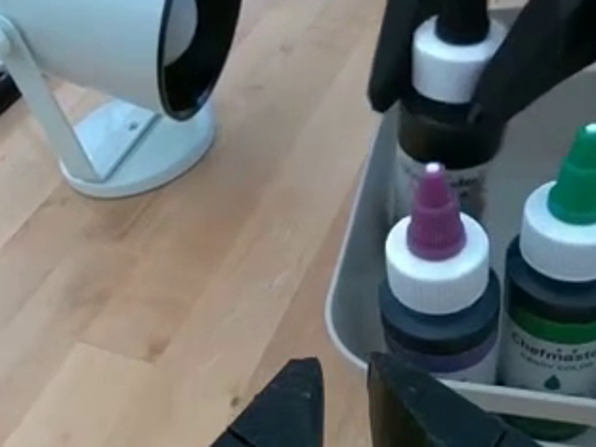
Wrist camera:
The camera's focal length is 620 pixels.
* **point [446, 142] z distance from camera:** 18 centimetres
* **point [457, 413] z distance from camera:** 8 centimetres
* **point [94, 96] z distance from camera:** 46 centimetres
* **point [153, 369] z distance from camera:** 28 centimetres
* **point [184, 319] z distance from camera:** 30 centimetres
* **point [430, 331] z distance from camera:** 16 centimetres
